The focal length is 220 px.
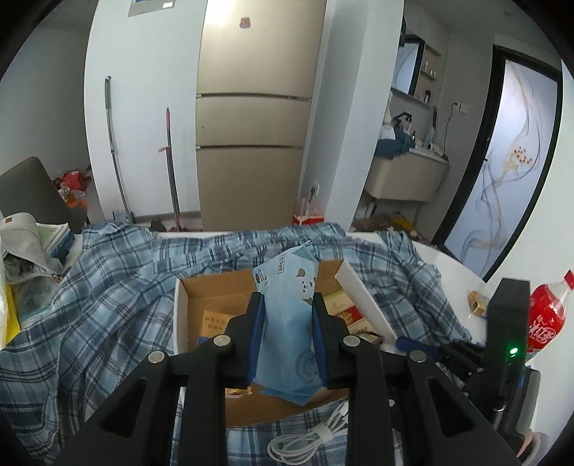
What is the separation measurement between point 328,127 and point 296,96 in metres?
0.478

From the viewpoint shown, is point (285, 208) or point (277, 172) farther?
point (285, 208)

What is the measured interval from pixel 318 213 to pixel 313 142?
0.531 meters

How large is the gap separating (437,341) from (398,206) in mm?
2203

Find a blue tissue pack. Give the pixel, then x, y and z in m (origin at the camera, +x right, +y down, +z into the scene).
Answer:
(287, 318), at (0.000, 0.037, 0.100)

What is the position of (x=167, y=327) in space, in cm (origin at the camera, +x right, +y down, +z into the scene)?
(-15.1, 10.9, 23.4)

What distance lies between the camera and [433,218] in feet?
5.952

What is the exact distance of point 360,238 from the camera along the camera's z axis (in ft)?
1.486

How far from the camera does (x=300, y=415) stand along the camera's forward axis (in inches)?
7.13

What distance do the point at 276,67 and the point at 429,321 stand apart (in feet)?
3.359

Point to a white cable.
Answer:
(305,441)

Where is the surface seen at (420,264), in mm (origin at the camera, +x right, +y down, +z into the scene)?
(248, 42, 353)

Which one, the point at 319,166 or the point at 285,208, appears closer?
the point at 285,208

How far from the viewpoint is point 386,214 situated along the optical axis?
7.104 feet

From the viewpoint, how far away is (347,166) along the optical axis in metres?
1.245

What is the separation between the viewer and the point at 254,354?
0.075m

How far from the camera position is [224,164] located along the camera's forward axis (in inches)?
38.27

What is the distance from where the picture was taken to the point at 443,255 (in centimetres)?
45.7

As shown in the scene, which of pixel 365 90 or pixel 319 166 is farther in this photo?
pixel 319 166
